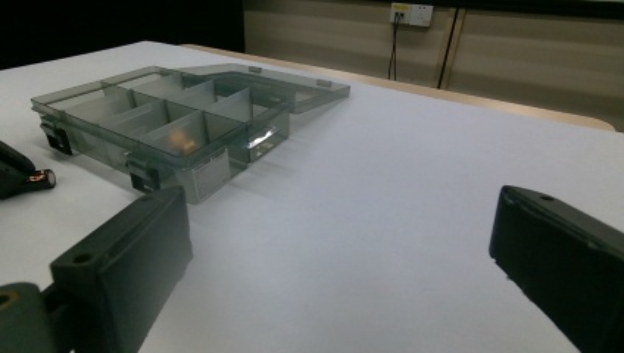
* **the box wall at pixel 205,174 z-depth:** 224 mm.
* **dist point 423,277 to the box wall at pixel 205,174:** 155 mm.
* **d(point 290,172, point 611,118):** 1548 mm.
